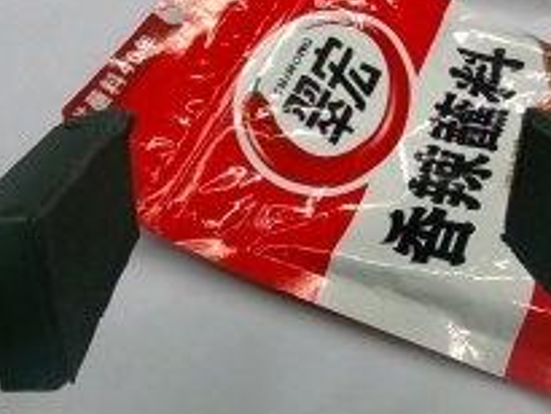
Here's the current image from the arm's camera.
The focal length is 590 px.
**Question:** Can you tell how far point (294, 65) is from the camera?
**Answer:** 22.0cm.

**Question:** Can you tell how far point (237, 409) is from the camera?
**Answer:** 16.7cm.

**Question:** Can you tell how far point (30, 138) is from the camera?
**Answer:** 22.3cm.

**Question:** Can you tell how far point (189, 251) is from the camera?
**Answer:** 19.5cm.

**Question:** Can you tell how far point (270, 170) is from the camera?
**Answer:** 19.9cm.

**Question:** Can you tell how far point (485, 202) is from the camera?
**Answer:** 19.1cm.

